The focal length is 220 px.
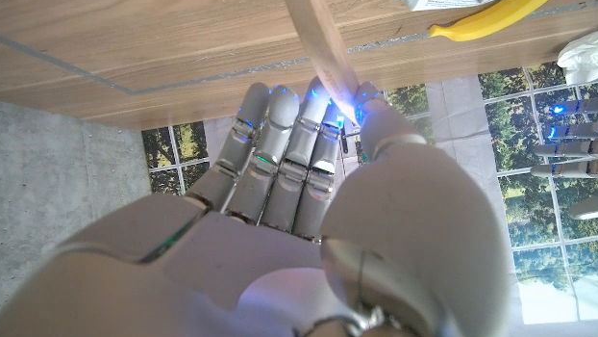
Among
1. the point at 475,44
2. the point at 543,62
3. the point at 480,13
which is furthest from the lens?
the point at 543,62

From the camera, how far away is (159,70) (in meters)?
0.398

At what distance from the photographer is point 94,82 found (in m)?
0.412

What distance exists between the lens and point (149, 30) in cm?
30.0

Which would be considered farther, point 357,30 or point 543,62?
point 543,62

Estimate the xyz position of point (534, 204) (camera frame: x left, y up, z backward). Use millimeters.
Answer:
(-649, -92, -575)

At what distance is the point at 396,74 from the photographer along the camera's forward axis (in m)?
0.543

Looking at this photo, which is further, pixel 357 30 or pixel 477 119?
pixel 477 119

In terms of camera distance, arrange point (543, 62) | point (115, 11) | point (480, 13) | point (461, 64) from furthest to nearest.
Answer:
point (543, 62)
point (461, 64)
point (480, 13)
point (115, 11)

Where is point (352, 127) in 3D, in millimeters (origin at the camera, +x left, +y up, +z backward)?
(-164, 115, -656)

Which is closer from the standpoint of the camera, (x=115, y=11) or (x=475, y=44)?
(x=115, y=11)

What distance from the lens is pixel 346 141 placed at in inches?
25.87

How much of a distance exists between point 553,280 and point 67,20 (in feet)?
3.607

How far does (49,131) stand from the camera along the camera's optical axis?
0.513 metres

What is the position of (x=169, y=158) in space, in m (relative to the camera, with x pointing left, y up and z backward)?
(0.440, 0.031, -0.750)

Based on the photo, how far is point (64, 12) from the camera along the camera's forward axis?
0.261m

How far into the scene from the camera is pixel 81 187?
1.828ft

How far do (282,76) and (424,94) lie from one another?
1.436ft

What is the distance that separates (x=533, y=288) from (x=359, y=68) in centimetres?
72.3

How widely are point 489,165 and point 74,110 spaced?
1071 millimetres

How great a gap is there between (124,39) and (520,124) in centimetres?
90.9

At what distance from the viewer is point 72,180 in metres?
0.542

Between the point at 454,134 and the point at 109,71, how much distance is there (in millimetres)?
811
